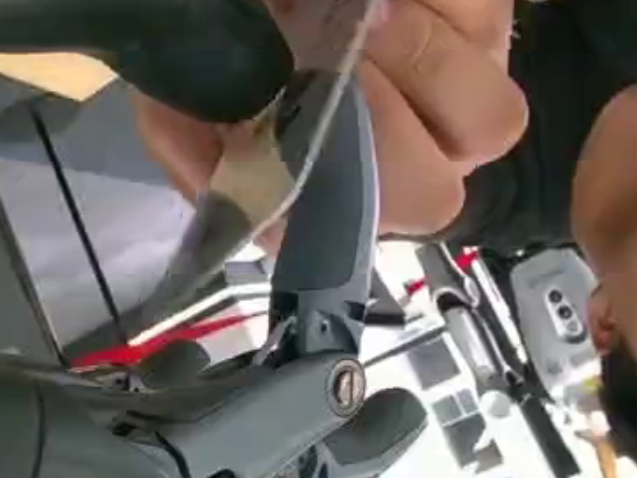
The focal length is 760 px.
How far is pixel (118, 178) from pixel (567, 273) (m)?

1.88 m.

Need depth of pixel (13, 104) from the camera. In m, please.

2.10 m.

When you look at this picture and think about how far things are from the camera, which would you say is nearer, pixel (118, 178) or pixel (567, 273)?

Pixel (567, 273).

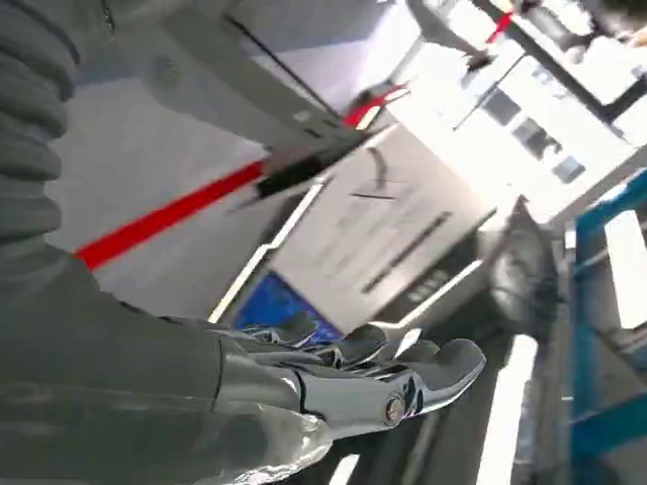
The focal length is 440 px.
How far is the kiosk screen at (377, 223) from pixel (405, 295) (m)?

1.05 m.

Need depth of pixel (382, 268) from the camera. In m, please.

5.65 m.

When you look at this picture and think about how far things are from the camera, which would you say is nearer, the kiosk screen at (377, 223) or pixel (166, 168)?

Pixel (166, 168).

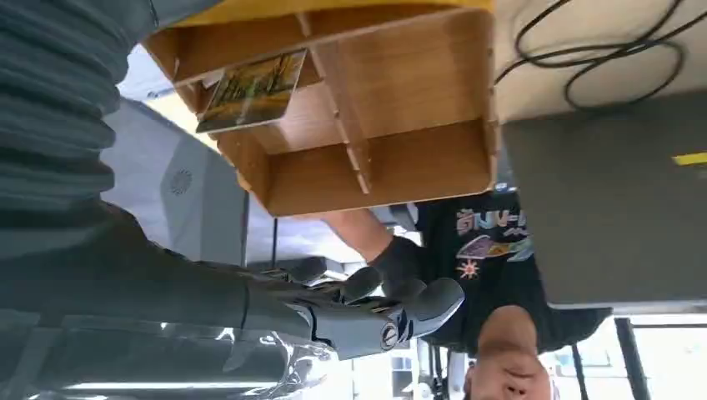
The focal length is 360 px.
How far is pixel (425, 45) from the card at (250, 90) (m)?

0.12 m.

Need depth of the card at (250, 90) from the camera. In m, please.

0.20 m.

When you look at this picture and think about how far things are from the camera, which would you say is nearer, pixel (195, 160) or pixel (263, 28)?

Pixel (263, 28).

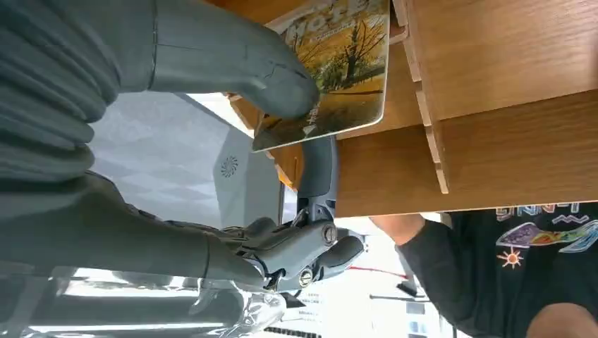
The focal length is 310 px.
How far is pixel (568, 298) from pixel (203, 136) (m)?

2.00 m.

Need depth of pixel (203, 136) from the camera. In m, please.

2.12 m.

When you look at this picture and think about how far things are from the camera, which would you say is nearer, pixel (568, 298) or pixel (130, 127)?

Pixel (568, 298).

